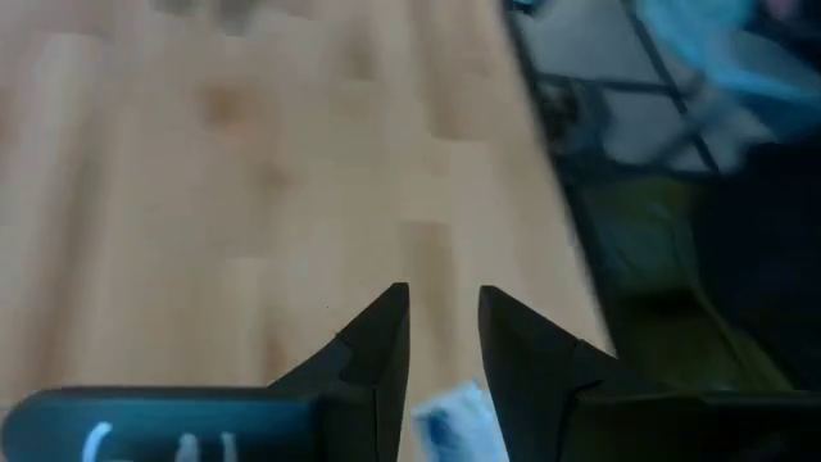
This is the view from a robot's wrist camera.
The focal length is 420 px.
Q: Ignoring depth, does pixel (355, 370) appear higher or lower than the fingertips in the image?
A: lower
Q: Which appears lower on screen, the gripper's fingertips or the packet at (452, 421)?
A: the packet at (452, 421)
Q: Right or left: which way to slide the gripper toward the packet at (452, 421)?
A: right
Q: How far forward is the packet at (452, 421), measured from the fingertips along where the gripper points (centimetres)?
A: 9
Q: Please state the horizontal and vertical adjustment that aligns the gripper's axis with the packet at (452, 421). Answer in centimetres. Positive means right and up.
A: [1, -13]
